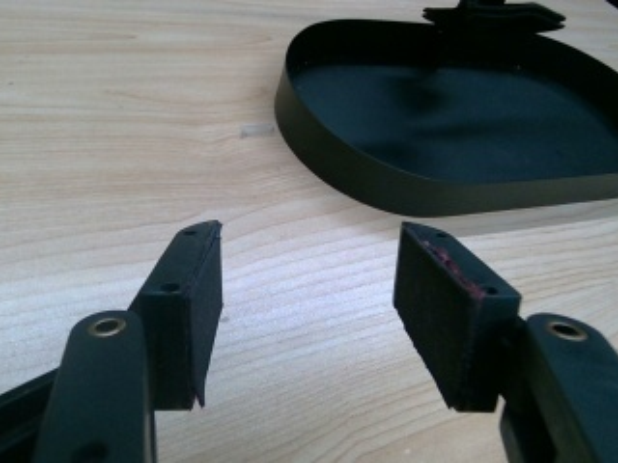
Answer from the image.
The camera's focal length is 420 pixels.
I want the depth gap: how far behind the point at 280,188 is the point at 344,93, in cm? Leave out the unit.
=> 6.5
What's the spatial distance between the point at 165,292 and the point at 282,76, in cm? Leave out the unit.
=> 19.7
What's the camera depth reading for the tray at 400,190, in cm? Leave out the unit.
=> 22.2
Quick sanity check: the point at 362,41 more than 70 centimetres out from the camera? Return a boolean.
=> false
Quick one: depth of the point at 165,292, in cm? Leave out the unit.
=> 7.1
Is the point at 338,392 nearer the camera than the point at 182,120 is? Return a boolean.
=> true
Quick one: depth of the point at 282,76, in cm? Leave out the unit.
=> 24.0
